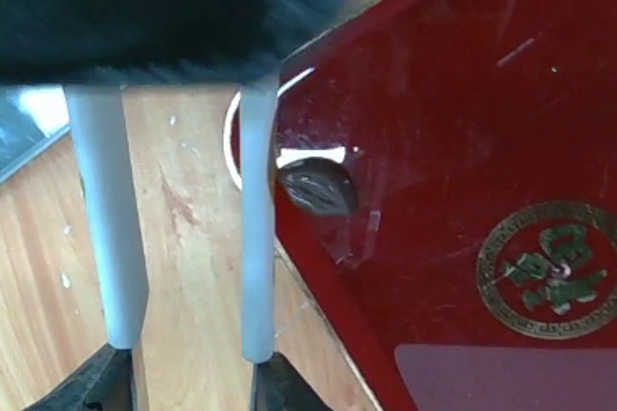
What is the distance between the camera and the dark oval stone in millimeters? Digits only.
269
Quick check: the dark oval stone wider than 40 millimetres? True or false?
False.
